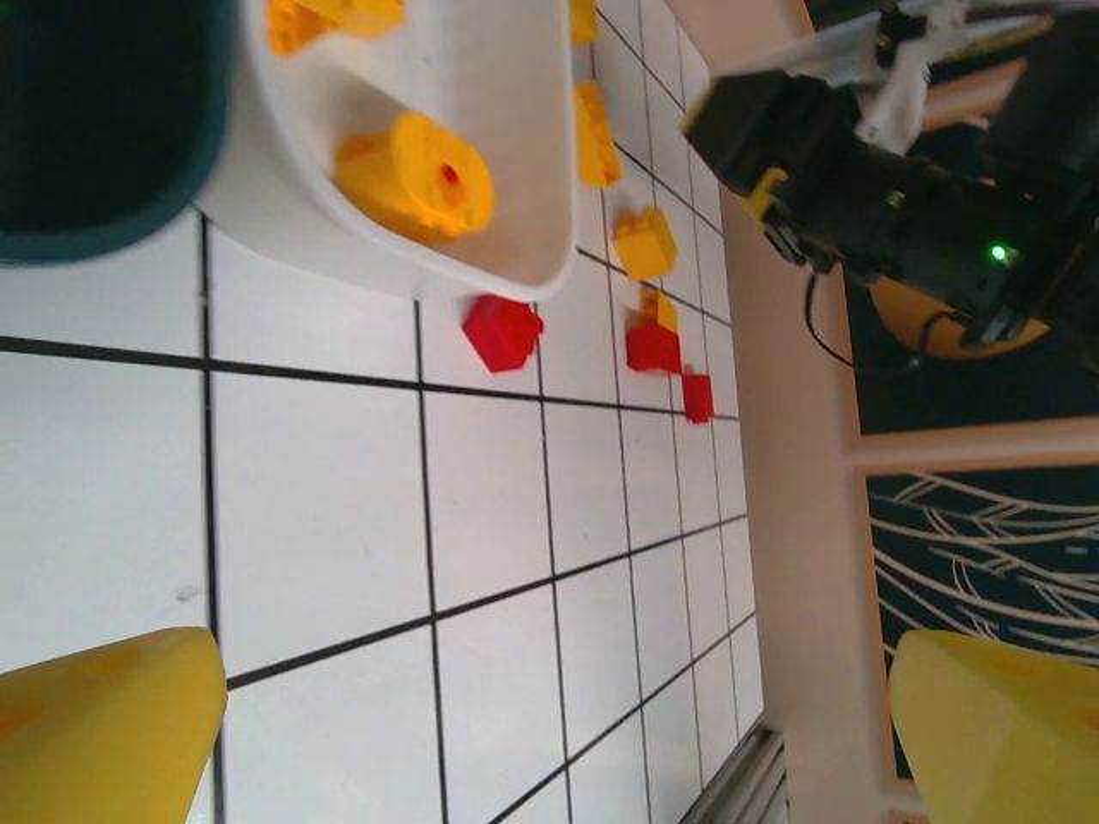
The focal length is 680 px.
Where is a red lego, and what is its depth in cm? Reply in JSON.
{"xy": [502, 327], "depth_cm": 32.4}
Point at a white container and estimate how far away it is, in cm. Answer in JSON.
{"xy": [483, 64], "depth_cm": 32.0}
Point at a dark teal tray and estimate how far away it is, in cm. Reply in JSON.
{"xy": [112, 84], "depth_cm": 16.7}
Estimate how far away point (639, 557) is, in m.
0.47
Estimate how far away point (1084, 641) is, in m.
0.61
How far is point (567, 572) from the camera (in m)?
0.39
